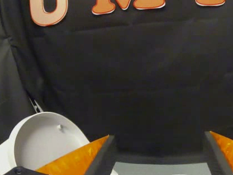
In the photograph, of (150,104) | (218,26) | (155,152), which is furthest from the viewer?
(155,152)

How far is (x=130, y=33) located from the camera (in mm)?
926

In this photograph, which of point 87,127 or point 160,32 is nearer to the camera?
point 160,32

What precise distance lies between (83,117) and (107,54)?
570 millimetres

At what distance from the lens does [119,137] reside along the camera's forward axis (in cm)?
130.8

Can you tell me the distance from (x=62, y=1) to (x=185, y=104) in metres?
1.03

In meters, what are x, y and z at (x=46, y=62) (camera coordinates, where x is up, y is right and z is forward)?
(0.169, -0.484, 1.153)

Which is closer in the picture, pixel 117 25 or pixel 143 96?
pixel 117 25

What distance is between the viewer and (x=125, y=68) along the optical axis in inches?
40.43

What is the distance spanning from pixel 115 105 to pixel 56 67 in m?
0.48

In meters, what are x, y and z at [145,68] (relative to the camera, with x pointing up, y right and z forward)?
(0.118, 0.162, 0.999)

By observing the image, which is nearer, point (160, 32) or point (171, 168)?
point (160, 32)

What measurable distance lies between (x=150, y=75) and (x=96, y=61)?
1.069 feet

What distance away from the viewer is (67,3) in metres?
0.93

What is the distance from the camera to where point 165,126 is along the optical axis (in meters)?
1.15

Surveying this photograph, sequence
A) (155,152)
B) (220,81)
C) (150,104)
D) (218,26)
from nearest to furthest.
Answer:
(218,26)
(220,81)
(150,104)
(155,152)

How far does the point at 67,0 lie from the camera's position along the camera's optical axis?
3.024 ft

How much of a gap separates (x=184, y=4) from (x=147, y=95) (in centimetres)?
64.1

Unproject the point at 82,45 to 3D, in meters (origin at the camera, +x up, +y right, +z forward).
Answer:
(0.276, -0.205, 1.023)

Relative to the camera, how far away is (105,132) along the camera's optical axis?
1.31 m

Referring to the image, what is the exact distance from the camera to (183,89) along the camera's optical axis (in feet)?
3.29

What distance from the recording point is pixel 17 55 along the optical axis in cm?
115.2

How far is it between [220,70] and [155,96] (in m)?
0.43
